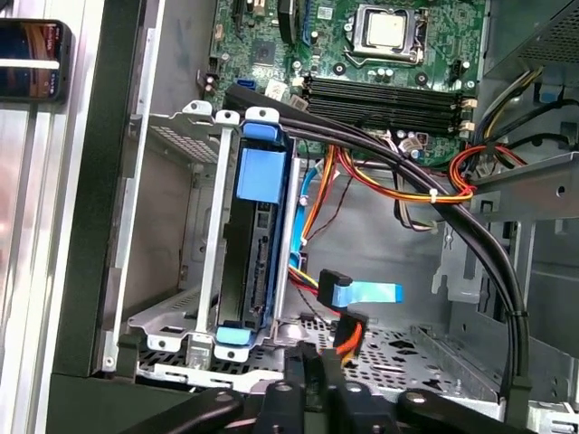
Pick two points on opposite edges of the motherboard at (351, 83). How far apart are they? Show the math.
Actual span ≈ 25.1 cm
Edges: (199, 83), (477, 83)
Apparent span = 477 − 199 = 278 px
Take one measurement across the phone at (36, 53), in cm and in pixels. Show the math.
Actual span ≈ 7.8 cm
Edges: (36, 20), (36, 101)
Apparent span = 101 − 20 = 81 px
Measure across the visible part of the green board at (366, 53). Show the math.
Actual span ≈ 24.6 cm
Edges: (211, 53), (479, 53)
Apparent span = 479 − 211 = 268 px
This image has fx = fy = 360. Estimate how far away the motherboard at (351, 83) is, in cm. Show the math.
Depth = focal length × actual span ÷ apparent span = 360 × 25.1 ÷ 278 = 32.5 cm
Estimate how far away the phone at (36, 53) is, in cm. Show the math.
Depth = focal length × actual span ÷ apparent span = 360 × 7.8 ÷ 81 = 34.7 cm
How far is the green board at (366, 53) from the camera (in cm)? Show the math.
Depth = focal length × actual span ÷ apparent span = 360 × 24.6 ÷ 268 = 33.0 cm
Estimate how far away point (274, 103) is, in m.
0.254
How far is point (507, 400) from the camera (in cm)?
16.6
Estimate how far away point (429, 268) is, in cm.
33.4
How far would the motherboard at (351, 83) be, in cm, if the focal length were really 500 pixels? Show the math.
Depth = focal length × actual span ÷ apparent span = 500 × 25.1 ÷ 278 = 45.1 cm
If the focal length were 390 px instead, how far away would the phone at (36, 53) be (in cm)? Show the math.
Depth = focal length × actual span ÷ apparent span = 390 × 7.8 ÷ 81 = 37.6 cm
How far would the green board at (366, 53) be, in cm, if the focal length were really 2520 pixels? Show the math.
Depth = focal length × actual span ÷ apparent span = 2520 × 24.6 ÷ 268 = 231.3 cm
